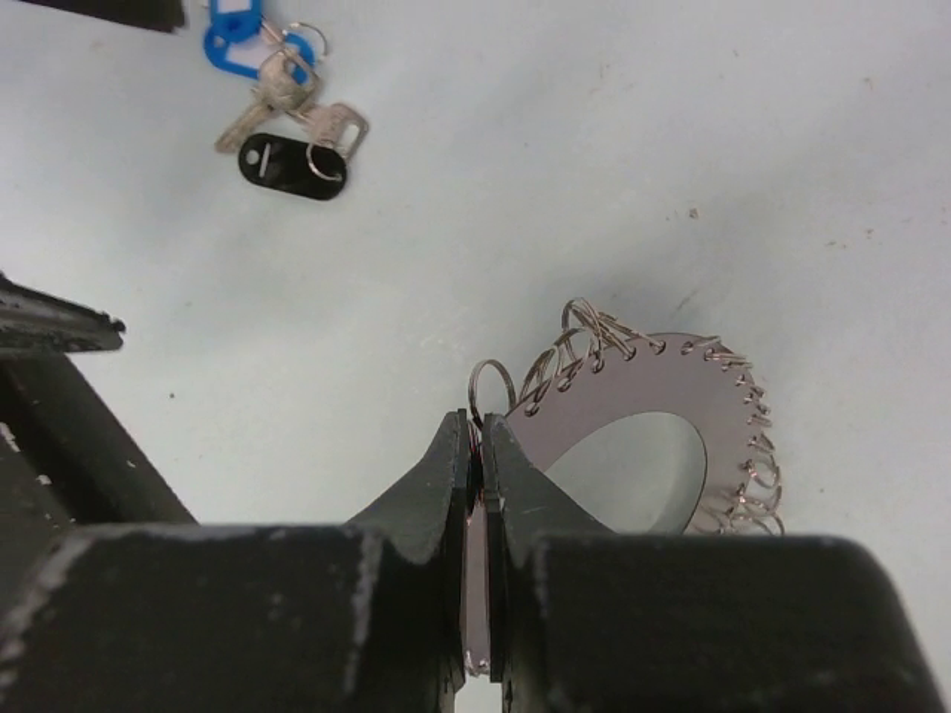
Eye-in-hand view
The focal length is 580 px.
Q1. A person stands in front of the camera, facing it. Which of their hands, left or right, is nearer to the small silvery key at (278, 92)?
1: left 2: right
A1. 2

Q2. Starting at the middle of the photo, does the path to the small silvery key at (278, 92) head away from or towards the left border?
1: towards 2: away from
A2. 1

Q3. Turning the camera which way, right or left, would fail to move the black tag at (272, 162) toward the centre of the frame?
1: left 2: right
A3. 2

